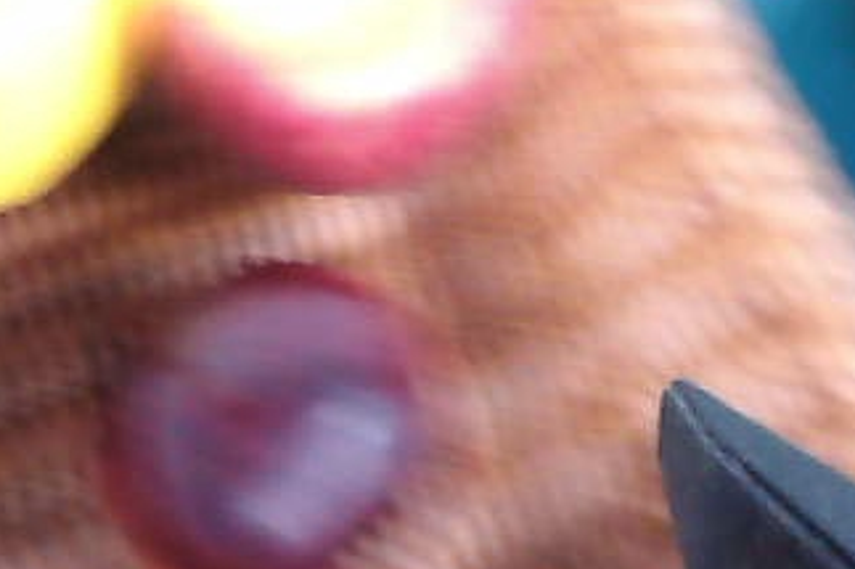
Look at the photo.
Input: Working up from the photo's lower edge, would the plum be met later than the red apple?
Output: no
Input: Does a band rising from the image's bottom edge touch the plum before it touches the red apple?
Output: yes
